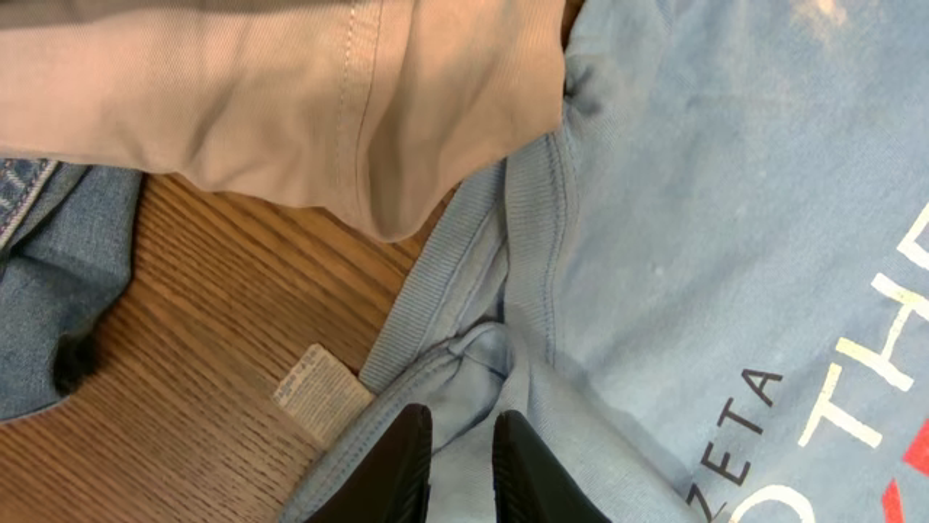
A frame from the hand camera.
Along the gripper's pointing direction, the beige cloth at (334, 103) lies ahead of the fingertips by 63 mm.
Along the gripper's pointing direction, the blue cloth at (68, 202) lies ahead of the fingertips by 72 mm.
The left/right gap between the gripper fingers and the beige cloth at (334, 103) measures 35 mm to the left.
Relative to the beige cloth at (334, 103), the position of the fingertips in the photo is lower.
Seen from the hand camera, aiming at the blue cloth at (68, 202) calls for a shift up.
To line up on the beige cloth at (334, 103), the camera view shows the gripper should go up.
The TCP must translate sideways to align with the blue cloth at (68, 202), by 127 mm to the left.
